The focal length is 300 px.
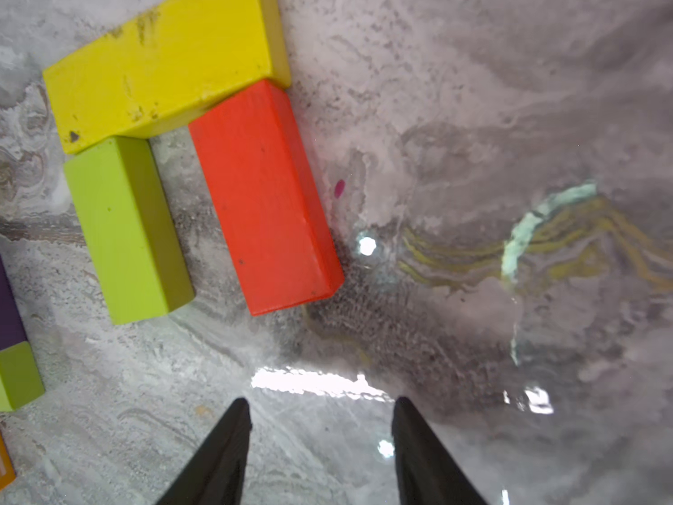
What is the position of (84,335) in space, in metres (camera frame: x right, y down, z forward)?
(-0.124, 0.038, 0.141)

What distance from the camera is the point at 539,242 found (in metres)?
0.084

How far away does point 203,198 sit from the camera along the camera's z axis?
0.109 metres

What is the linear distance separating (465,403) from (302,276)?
0.063 metres

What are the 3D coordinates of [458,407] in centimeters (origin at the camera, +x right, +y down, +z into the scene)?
(3.8, 4.5, 9.9)

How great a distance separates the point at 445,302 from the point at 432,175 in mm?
35

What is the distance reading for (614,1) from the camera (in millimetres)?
71

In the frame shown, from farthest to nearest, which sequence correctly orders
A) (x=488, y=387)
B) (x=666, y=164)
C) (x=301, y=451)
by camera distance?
(x=301, y=451) → (x=488, y=387) → (x=666, y=164)

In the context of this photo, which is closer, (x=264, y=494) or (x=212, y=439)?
(x=212, y=439)

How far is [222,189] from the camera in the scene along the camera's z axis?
0.292 feet

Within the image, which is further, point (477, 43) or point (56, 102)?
point (56, 102)

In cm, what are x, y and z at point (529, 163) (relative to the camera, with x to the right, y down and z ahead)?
(5.0, -2.2, 8.1)

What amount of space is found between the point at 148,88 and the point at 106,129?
23 millimetres

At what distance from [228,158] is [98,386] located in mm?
138

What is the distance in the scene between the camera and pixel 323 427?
0.114m

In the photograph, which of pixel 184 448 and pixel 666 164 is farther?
pixel 184 448

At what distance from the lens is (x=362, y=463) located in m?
0.112

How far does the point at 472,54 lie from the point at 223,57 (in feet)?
0.220

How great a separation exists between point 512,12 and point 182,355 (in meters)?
0.154

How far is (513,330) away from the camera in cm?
9.0

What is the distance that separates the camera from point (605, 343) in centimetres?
8.5

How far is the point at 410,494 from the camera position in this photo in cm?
8.4

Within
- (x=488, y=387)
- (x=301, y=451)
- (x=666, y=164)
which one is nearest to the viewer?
(x=666, y=164)
